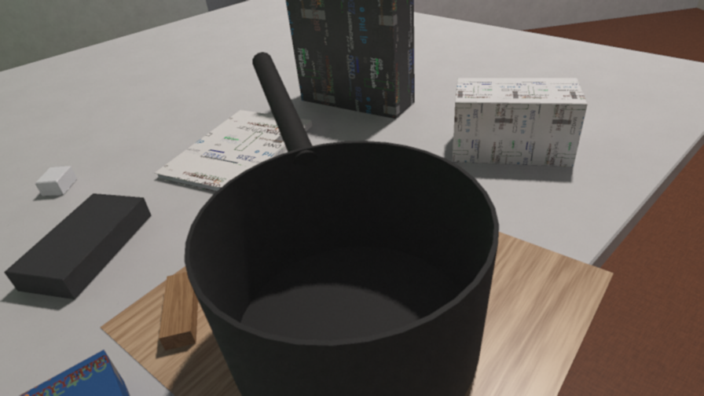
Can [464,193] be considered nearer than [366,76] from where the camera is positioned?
Yes

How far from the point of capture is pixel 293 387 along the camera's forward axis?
259 millimetres

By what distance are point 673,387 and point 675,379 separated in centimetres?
2.9

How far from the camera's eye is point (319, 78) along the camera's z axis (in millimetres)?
698

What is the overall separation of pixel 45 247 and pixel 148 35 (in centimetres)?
81.1

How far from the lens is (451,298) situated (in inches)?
15.28

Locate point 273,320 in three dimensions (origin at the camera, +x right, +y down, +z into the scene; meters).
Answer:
(-0.064, 0.100, 0.386)

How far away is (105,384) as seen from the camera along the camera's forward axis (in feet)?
1.015

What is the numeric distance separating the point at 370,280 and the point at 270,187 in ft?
0.389

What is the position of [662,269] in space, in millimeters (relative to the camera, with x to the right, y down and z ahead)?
(1015, 235, 1546)

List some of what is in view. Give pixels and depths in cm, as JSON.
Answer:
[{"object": "box", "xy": [79, 246], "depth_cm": 45.2}, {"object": "book", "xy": [227, 152], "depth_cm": 61.1}, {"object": "pot", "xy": [345, 266], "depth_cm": 42.9}, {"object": "block", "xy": [178, 313], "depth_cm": 38.6}]

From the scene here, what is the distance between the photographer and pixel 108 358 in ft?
1.079

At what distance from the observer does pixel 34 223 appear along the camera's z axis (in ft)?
1.755

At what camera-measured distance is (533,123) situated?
513 millimetres

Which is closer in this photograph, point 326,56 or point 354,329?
point 354,329

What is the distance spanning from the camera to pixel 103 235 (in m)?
0.462

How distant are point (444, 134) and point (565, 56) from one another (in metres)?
0.337

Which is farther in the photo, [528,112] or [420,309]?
[528,112]
